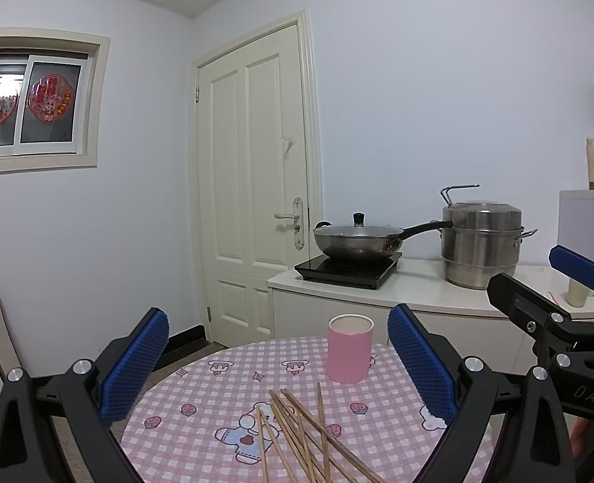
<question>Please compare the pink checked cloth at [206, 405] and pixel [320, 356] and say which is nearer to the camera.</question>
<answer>the pink checked cloth at [206, 405]</answer>
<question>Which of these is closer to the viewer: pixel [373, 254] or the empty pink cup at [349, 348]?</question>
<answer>the empty pink cup at [349, 348]</answer>
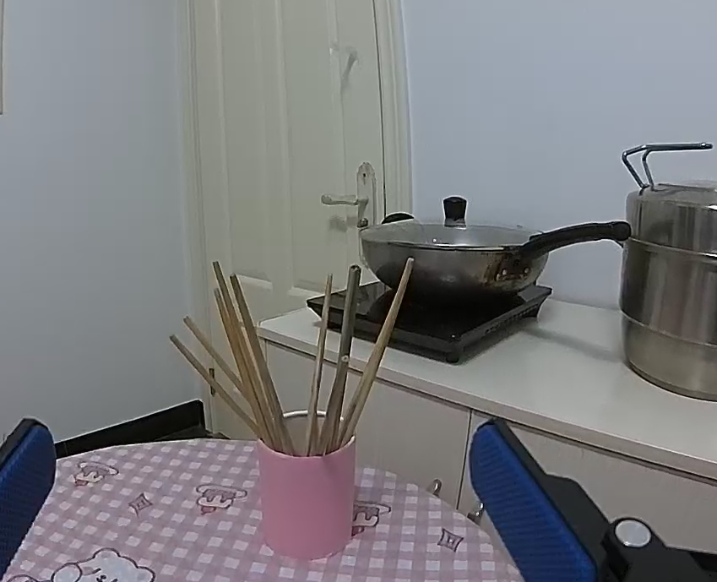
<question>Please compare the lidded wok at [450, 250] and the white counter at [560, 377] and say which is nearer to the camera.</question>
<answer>the white counter</answer>
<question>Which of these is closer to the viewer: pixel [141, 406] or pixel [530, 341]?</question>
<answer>pixel [530, 341]</answer>
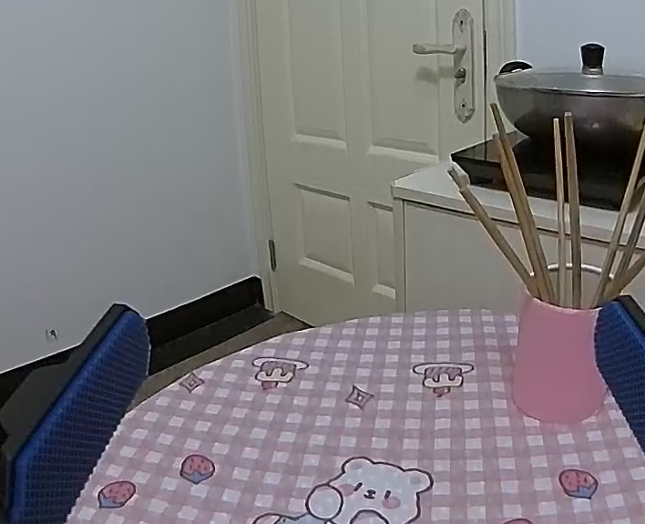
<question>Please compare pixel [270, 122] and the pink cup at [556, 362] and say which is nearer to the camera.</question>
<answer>the pink cup at [556, 362]</answer>
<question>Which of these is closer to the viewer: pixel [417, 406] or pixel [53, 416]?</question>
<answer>pixel [53, 416]</answer>
